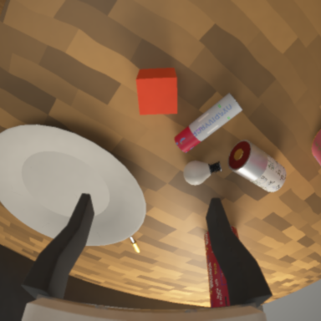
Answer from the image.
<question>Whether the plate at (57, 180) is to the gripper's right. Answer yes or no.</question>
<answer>No.</answer>
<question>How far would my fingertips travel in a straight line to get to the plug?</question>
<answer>About 8.3 inches.</answer>
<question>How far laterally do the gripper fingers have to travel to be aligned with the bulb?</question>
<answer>1.8 inches right.</answer>
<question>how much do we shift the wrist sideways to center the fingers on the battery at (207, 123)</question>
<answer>1.8 inches right.</answer>
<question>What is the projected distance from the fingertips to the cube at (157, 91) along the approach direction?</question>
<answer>About 2.0 inches.</answer>
